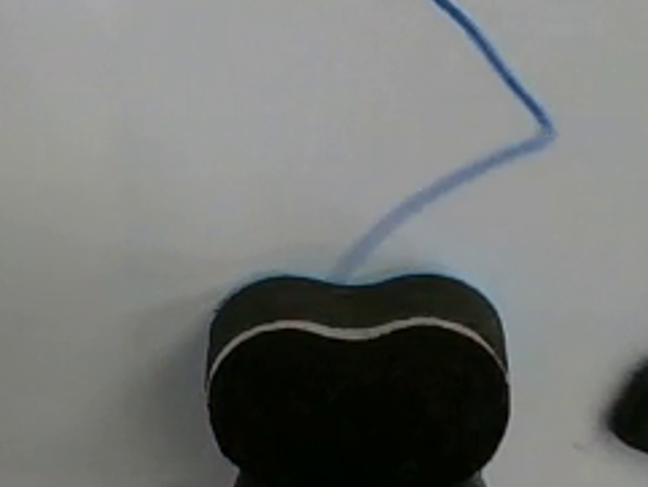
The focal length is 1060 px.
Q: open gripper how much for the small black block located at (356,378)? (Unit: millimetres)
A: 25
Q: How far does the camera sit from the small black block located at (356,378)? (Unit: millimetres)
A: 127
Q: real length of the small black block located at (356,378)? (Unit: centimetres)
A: 3.7
